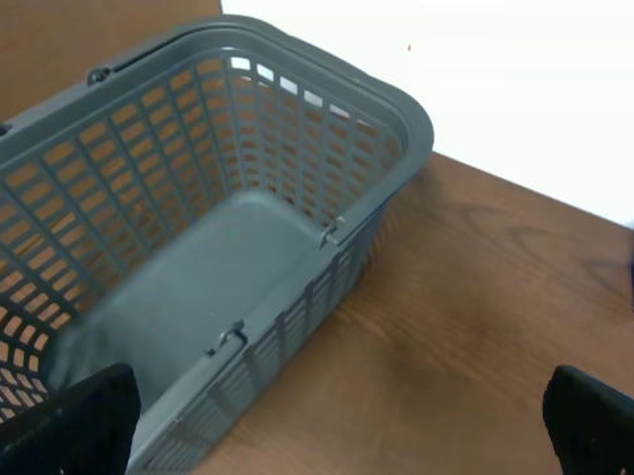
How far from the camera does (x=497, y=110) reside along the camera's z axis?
0.63 m

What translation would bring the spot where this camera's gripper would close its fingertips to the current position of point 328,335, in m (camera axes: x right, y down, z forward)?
(0.011, 0.093, 0.460)

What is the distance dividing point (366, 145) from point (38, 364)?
17.12 inches

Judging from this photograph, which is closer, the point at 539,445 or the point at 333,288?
the point at 333,288

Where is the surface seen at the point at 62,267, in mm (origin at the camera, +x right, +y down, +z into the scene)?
(-276, 32, 478)

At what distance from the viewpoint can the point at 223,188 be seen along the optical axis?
614mm

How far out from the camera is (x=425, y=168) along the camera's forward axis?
2.359 feet

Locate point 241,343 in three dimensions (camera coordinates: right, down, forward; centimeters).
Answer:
(-4.6, 6.4, 26.2)

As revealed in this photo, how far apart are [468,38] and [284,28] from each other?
31.2 cm

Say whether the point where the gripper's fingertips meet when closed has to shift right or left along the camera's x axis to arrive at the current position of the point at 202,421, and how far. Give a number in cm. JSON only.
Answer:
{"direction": "left", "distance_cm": 9.3}

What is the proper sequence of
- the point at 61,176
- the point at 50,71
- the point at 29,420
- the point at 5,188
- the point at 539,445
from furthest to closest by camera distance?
the point at 50,71
the point at 539,445
the point at 61,176
the point at 5,188
the point at 29,420

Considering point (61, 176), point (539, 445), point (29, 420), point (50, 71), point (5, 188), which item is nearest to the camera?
point (29, 420)

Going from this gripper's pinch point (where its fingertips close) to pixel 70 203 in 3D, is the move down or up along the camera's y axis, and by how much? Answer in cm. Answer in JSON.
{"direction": "up", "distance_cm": 6.8}

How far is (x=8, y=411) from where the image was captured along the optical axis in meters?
0.39

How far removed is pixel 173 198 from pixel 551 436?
0.52 m

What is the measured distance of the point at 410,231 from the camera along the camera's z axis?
64.6 centimetres

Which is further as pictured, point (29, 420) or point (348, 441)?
point (348, 441)

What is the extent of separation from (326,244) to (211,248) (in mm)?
329

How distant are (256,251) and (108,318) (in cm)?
20.0

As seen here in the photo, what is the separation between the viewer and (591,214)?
0.66 metres

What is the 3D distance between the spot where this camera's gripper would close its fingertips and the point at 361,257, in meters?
0.38

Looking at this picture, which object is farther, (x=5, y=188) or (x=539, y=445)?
(x=539, y=445)

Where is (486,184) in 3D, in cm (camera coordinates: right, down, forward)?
(28.2, -8.9, 69.9)

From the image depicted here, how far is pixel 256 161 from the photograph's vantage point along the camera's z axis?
1.955 feet

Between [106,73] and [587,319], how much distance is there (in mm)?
643

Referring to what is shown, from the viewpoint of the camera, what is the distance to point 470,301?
1.902 ft

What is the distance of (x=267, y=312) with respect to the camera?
0.28 meters
